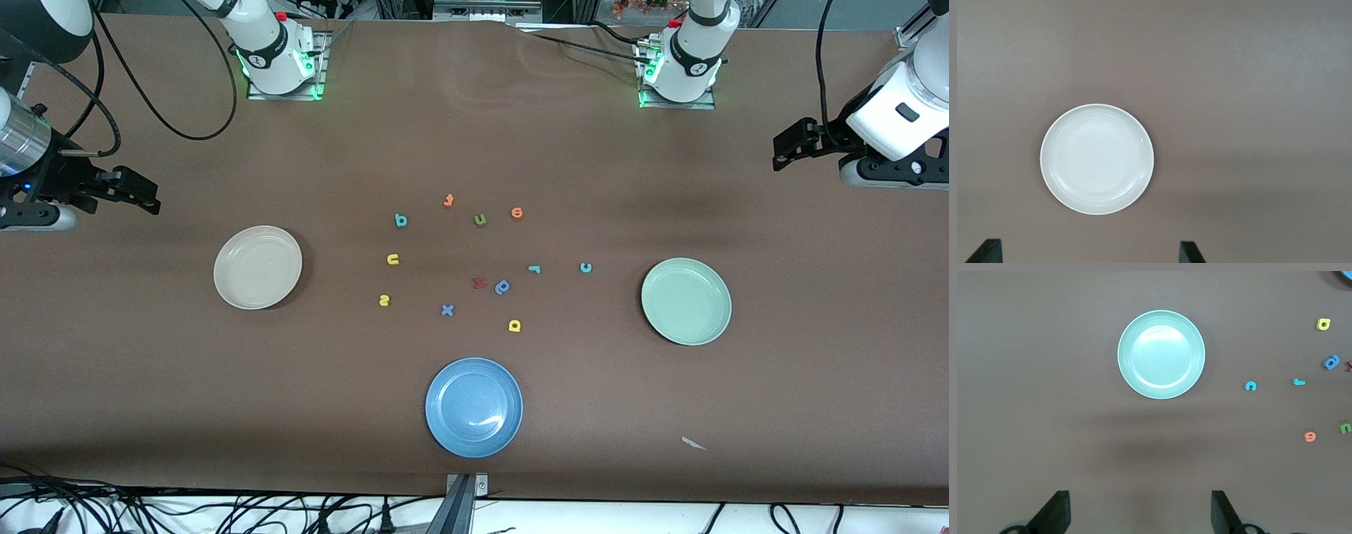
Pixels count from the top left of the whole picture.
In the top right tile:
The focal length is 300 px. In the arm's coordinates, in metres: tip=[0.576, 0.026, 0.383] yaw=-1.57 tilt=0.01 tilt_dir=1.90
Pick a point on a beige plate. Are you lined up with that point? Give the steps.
Beige plate: pixel (1096, 159)
Going straight down, the gripper lands at: (1108, 145)
Gap right in the picture ~ -0.020 m
Gap up in the picture ~ -0.024 m
Picture right, in the arm's axes = (cos(yaw), sin(yaw)) = (cos(-1.57), sin(-1.57)) = (0.001, -1.000)
Picture up, in the arm's axes = (-sin(yaw), cos(yaw)) = (1.000, 0.001)
Move = gap right * picture right + gap up * picture up = -0.020 * (0.001, -1.000) + (-0.024) * (1.000, 0.001) = (-0.024, 0.020) m
Target = tip + move = (0.576, 0.026) + (-0.024, 0.020) = (0.552, 0.046) m
Distance to move = sqrt((-0.024)**2 + 0.020**2) = 0.031 m
Lined up (within 0.02 m)? 0.031 >= 0.02, so no
